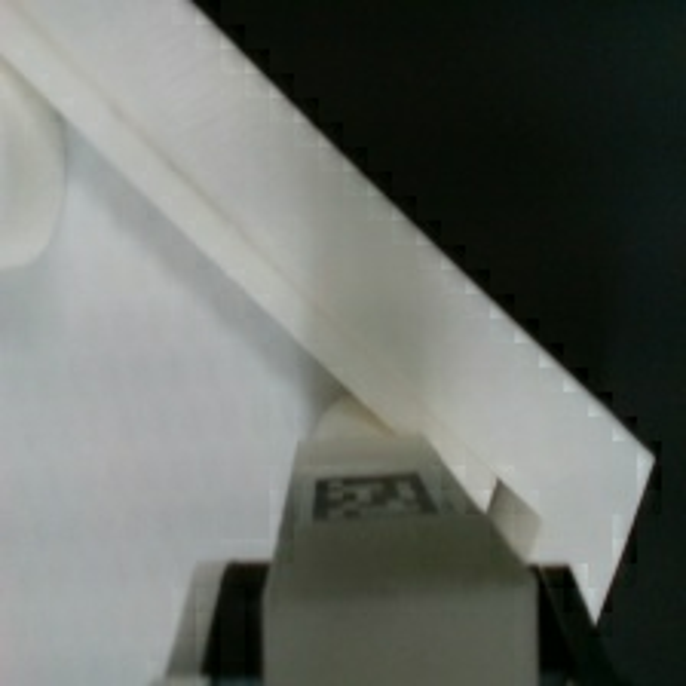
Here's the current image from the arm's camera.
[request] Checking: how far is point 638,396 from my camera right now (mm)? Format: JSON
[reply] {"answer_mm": 143}
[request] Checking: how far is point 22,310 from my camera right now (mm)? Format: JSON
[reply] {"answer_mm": 147}
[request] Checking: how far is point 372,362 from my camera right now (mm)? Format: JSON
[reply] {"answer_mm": 119}
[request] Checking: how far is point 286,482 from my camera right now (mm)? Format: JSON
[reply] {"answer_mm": 150}
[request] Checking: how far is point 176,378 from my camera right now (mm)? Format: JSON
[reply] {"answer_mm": 148}
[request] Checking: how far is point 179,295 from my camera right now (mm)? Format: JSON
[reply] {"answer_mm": 145}
